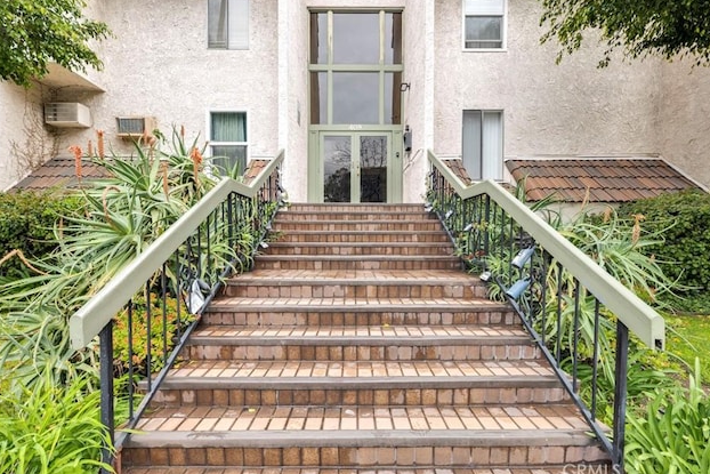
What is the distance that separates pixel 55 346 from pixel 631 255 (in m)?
4.73

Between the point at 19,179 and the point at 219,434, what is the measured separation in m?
7.81

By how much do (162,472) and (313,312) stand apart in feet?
4.95

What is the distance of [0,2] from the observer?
442cm

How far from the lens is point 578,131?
26.5 feet

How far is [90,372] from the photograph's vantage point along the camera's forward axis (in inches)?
98.2

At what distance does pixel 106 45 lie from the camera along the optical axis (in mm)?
7900

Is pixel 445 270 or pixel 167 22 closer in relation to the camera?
pixel 445 270

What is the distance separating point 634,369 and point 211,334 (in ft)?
10.6

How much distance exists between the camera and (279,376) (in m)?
2.57

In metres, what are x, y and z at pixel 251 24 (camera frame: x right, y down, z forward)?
(-2.21, -4.53, 8.14)

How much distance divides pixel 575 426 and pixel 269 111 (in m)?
7.74

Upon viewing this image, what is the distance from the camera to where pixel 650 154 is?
807 cm

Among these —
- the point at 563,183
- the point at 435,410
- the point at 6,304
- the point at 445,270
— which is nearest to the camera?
the point at 435,410

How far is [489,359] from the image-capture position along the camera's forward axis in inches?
113

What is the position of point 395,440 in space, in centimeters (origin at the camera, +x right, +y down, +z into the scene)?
(22, 113, 212)

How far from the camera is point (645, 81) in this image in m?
8.00

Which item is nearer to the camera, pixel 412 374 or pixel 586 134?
pixel 412 374

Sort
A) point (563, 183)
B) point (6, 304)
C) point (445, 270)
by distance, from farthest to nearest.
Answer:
point (563, 183), point (445, 270), point (6, 304)

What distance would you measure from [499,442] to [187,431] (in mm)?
1750

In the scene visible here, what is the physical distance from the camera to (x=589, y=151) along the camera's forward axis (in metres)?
8.07

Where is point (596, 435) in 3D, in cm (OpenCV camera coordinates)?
(136, 112, 216)

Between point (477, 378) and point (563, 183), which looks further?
point (563, 183)
